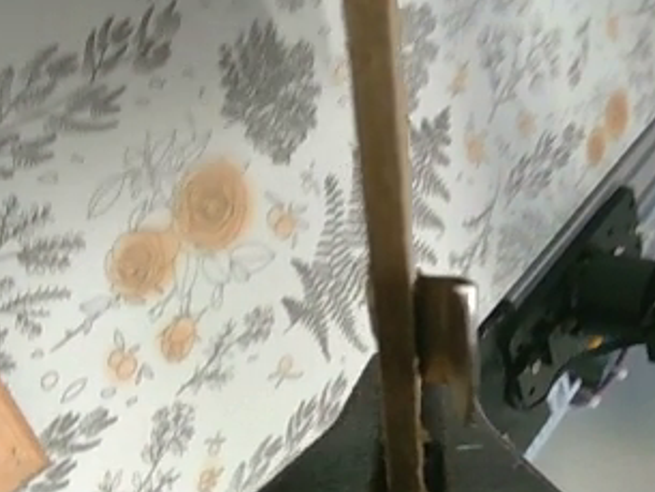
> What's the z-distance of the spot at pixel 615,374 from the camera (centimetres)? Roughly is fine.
67 centimetres
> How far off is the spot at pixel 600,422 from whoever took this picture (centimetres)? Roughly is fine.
68 centimetres
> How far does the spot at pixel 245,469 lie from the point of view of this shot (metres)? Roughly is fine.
0.40 metres
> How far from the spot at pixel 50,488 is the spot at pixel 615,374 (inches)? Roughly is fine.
19 inches
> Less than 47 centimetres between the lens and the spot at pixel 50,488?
Yes
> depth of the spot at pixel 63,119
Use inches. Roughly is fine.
12 inches
